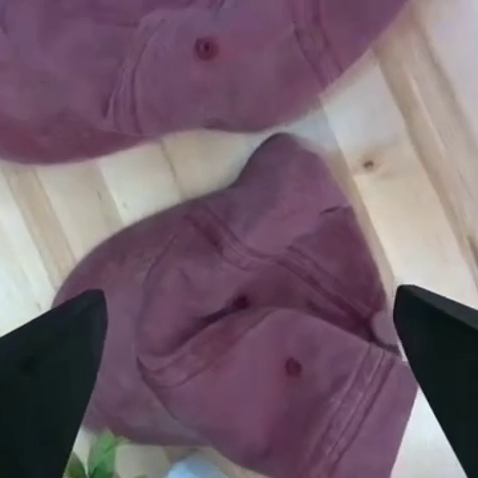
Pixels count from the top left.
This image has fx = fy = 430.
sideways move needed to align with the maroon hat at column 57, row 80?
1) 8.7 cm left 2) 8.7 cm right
1)
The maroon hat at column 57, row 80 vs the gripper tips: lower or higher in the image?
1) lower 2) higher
2)
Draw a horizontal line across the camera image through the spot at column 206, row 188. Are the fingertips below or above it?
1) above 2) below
2)
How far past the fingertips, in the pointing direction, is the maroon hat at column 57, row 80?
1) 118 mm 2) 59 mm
1)
